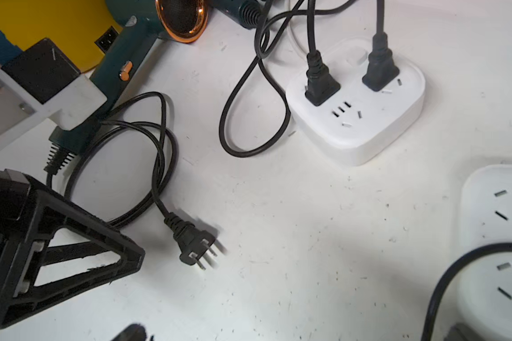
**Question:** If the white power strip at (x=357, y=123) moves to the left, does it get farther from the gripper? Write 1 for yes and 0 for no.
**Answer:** 0

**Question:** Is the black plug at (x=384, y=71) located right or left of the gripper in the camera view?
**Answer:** right

